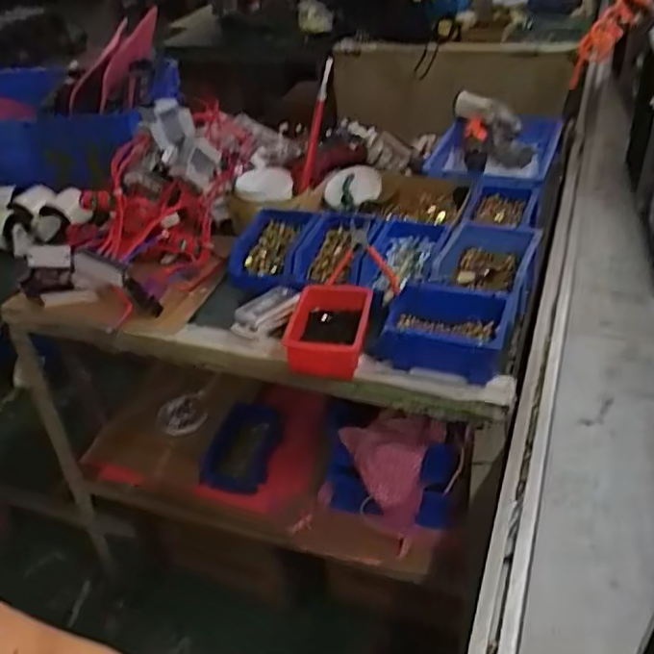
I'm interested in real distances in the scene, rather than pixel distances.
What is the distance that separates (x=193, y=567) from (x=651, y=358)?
108.6cm

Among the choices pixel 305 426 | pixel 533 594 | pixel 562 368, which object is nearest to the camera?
pixel 533 594

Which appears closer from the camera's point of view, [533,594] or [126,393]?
[533,594]

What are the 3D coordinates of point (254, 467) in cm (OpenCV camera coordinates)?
(-13.2, 25.6, 120.2)

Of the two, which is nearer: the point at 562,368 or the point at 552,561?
the point at 552,561

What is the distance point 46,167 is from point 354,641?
1.204 metres

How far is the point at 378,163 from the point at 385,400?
582mm

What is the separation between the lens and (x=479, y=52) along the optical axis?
1.956 meters

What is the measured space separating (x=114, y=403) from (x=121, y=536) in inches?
15.72

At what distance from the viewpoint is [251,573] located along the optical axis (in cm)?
138.9

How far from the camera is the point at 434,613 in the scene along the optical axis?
1.226 metres

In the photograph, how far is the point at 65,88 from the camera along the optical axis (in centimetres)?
142.5

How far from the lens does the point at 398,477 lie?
0.956 meters

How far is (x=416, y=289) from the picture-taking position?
879mm

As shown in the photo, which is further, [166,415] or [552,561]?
[166,415]

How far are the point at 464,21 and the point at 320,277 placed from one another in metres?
1.360

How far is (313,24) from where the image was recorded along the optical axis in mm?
2275

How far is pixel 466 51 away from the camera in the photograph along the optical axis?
1986 mm

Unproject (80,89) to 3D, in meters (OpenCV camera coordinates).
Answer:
(-0.546, -0.525, 1.465)

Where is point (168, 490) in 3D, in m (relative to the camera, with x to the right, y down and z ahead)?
(-0.286, 0.297, 1.197)

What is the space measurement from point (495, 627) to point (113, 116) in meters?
1.224

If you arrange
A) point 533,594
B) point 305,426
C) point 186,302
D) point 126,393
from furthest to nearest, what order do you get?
point 126,393, point 305,426, point 186,302, point 533,594

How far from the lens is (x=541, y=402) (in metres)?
0.827
